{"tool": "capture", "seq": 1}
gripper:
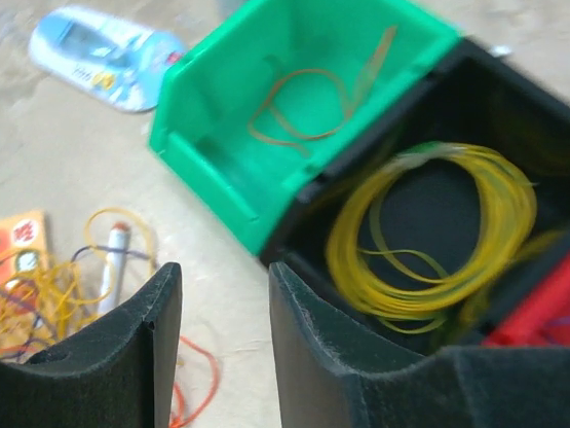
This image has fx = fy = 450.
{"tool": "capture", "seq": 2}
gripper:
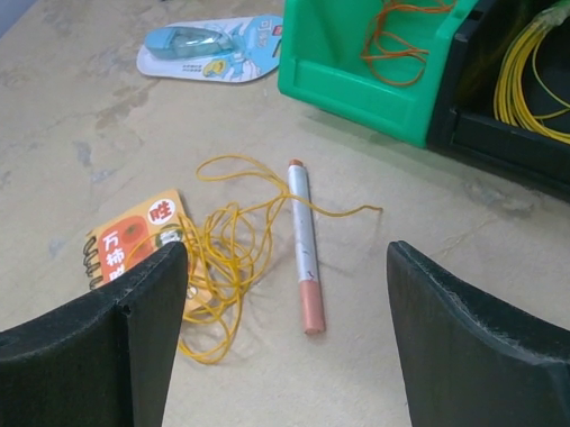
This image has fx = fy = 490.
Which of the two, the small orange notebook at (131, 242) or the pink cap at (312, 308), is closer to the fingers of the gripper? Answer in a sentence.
Pretty sure it's the pink cap.
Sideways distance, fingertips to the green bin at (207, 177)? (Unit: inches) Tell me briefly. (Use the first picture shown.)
Roughly 0.5 in left.
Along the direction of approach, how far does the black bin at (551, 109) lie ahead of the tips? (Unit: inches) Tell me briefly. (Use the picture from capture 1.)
Roughly 4.6 in ahead of the tips.
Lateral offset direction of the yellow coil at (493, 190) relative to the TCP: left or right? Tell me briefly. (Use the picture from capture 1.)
Right!
